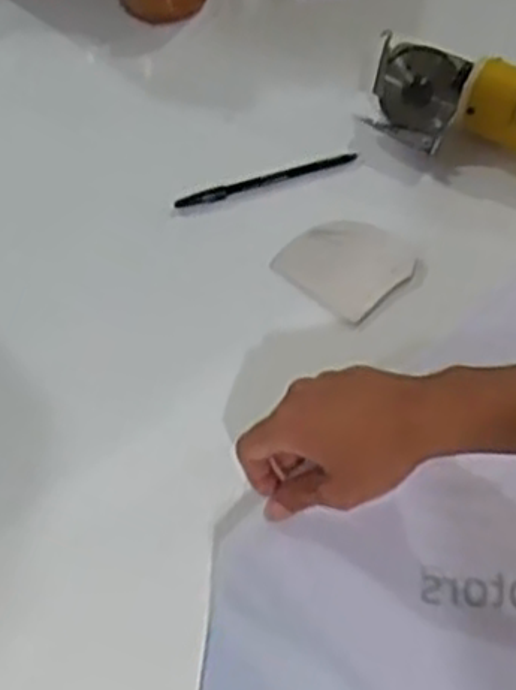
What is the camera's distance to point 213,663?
60.2 cm

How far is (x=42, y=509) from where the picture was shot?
0.69 meters

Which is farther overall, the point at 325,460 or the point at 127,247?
the point at 127,247

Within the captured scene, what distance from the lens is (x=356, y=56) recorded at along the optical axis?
0.86m

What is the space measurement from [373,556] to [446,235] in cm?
24.2

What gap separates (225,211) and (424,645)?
342 mm

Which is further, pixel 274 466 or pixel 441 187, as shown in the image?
pixel 441 187

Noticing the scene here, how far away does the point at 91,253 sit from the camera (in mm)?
748

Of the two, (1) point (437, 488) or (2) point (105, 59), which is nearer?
(1) point (437, 488)

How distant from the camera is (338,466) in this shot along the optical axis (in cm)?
59.0

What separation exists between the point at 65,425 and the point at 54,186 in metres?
0.20

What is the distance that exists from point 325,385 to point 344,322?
10.8cm

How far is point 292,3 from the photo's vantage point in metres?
0.88

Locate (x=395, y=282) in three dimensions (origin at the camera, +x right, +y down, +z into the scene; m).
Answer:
(0.099, -0.045, 0.709)

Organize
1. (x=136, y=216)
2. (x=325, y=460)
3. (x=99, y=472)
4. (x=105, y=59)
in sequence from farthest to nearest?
(x=105, y=59)
(x=136, y=216)
(x=99, y=472)
(x=325, y=460)

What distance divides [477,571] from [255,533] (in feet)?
0.45

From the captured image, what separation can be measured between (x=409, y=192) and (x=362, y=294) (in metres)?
0.10

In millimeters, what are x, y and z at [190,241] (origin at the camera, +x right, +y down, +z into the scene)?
(-50, -78, 749)

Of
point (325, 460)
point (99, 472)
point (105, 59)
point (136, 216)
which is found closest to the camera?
point (325, 460)

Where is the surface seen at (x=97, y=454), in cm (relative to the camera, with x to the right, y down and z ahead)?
(-10.7, 7.2, 69.3)

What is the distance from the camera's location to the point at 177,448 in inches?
26.95

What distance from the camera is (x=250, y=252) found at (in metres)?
0.74

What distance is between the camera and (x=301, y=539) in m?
0.63
